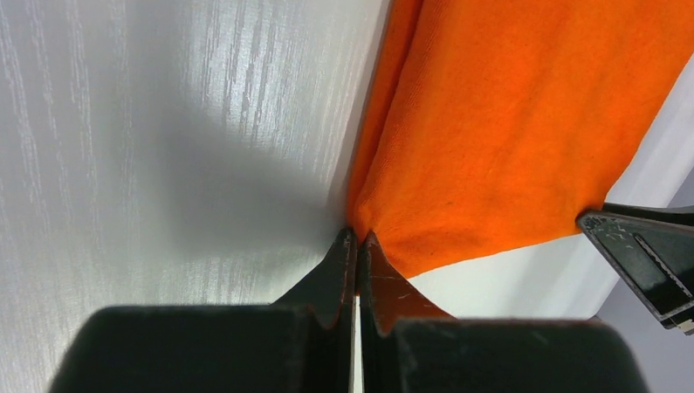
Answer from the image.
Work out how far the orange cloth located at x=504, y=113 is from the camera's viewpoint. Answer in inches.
6.2
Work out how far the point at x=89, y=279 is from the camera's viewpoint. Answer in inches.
3.9
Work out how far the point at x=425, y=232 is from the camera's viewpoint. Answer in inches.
6.6
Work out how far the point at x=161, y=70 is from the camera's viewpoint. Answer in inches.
3.3
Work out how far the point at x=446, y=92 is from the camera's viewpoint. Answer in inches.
5.2
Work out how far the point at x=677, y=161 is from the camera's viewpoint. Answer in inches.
17.2
